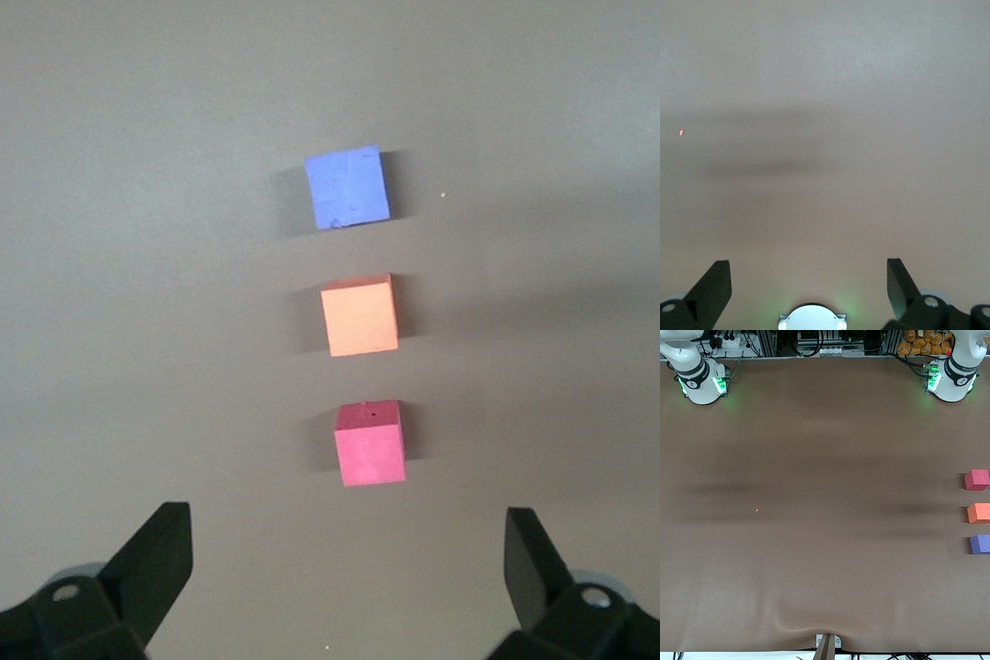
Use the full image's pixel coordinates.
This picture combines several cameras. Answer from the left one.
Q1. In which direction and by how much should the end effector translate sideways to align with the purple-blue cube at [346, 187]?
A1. 20 millimeters left.

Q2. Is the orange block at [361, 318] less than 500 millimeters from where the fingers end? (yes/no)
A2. Yes.

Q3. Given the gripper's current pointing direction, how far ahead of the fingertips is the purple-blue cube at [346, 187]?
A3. 290 millimeters.

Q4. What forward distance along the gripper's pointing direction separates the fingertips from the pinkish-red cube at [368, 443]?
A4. 329 millimeters.

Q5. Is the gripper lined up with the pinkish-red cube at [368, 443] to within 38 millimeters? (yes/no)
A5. No.

